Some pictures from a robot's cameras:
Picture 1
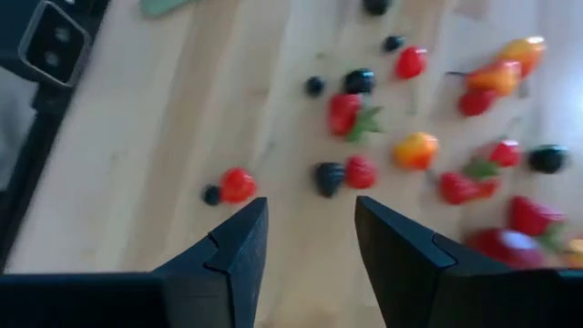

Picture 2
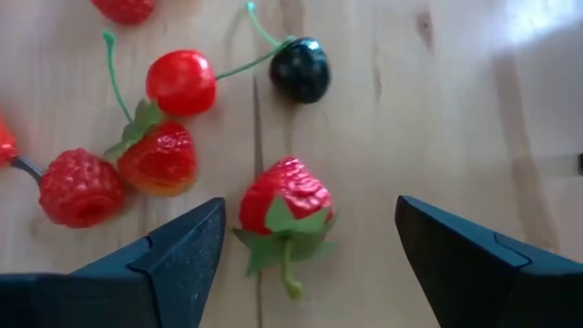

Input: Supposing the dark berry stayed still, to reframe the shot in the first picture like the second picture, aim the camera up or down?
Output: down
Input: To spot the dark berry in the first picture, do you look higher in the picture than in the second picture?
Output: no
